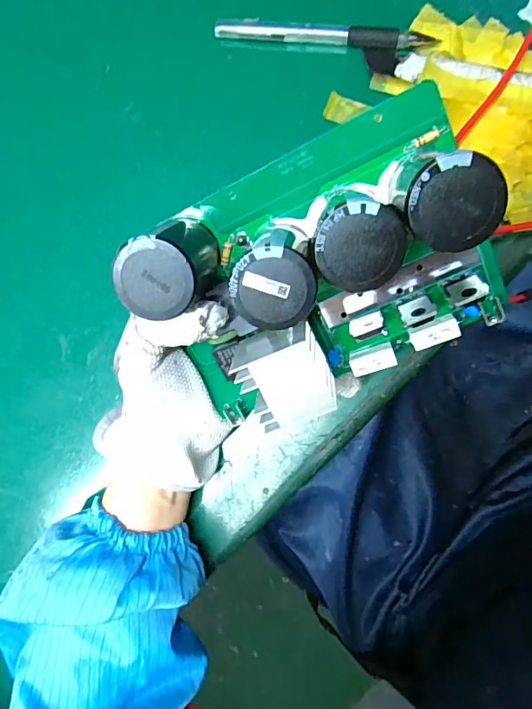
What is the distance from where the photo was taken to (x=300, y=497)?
0.38m

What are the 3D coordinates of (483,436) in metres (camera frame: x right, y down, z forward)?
(0.190, 0.071, 0.424)

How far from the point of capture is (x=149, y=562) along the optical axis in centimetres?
26.6

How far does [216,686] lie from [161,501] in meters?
1.06

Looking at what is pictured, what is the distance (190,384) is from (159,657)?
156 millimetres

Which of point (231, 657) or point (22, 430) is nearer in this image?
point (22, 430)

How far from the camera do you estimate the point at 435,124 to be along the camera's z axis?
20.6cm

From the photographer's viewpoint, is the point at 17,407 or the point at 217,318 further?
the point at 17,407

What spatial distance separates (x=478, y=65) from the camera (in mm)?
281

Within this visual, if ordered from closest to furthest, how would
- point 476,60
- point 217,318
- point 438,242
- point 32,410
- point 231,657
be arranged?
point 438,242, point 217,318, point 476,60, point 32,410, point 231,657

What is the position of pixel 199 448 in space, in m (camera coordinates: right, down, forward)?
(-0.039, 0.054, 0.282)

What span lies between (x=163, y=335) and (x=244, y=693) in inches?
45.94

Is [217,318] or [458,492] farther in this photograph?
[458,492]

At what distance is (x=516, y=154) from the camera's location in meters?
0.28

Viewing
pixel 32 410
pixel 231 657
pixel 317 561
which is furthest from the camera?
pixel 231 657

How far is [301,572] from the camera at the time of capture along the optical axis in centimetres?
41.1

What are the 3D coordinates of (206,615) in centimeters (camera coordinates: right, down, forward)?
(-13.5, 59.6, 110.7)

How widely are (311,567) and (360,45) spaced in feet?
1.24

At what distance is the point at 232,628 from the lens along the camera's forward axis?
1097mm

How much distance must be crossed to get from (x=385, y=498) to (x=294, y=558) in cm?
9.2

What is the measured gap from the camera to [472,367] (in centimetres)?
41.1

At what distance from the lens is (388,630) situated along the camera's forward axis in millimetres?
405

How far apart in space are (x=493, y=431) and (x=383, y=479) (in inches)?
4.28
